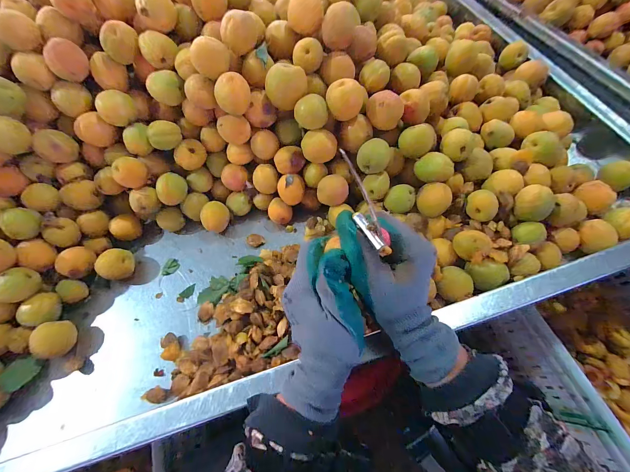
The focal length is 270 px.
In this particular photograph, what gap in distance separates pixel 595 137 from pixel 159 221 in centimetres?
70.2

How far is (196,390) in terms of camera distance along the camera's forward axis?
31.1 cm

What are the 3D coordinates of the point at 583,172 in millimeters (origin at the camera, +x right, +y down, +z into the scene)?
(375, -89, 383)

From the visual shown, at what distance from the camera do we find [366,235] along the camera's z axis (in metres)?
0.209

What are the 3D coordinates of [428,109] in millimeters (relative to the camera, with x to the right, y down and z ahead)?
(155, -173, 375)

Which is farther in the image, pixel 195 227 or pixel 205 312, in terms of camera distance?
pixel 195 227

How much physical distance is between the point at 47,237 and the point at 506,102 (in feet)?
2.236

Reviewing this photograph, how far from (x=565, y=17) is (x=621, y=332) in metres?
0.608

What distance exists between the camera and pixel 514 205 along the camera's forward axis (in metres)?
0.354

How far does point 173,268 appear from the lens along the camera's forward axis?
405 mm

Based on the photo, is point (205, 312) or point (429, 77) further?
point (429, 77)

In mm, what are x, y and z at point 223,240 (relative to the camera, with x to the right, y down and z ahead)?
(-142, 8, 423)

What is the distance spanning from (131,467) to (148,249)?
404mm

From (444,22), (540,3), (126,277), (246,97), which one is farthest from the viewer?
(444,22)

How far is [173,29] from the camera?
1.234ft

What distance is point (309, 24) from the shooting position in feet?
1.156

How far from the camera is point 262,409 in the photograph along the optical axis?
0.815 ft

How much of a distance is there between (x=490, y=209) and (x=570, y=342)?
16.12 inches

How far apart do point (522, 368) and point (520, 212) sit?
1.291 ft

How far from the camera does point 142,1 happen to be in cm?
33.4

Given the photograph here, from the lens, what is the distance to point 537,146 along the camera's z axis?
14.66 inches

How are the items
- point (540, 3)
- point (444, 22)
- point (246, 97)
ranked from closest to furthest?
point (246, 97) < point (540, 3) < point (444, 22)
